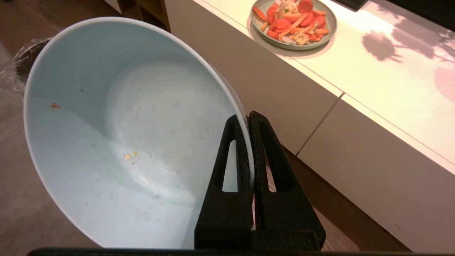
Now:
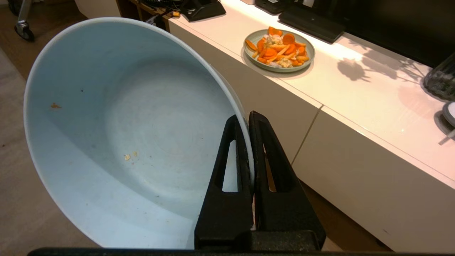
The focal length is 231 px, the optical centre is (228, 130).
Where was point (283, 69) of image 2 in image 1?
[297, 47]
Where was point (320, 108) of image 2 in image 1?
[340, 96]
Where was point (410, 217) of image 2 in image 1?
[430, 218]
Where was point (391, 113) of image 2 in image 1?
[425, 104]
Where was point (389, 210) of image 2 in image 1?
[406, 209]
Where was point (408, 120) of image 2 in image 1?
[444, 112]
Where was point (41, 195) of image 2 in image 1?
[35, 178]
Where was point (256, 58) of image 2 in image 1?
[266, 31]
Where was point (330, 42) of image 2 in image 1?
[355, 9]
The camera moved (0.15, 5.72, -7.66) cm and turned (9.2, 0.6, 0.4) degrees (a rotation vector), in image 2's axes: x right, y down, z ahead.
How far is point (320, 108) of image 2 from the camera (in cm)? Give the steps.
Same point in image 1: (340, 96)
Lens distortion: small
Without the rotation = (340, 96) rotated by (-9.2, -0.6, -0.4) degrees = (336, 133)
Parallax in y = 133 - 108 = 25 px
Pixels from centre = 133 - 130 = 3 px
Depth = (focal length * move down - pixels from centre * move ahead) / parallax = (231 * 5.72 - 3 * (-7.66)) / 25 = (1321.32 - (-22.98)) / 25 = 1344.3 / 25 = 53.8 cm
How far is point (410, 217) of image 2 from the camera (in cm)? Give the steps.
Same point in image 1: (430, 218)
Lens distortion: small
Without the rotation = (430, 218) rotated by (-9.2, -0.6, -0.4) degrees = (442, 261)
Parallax in y = 261 - 217 = 44 px
Pixels from centre = 261 - 130 = 131 px
Depth = (focal length * move down - pixels from centre * move ahead) / parallax = (231 * 5.72 - 131 * (-7.66)) / 44 = (1321.32 - (-1003.46)) / 44 = 2324.78 / 44 = 52.8 cm
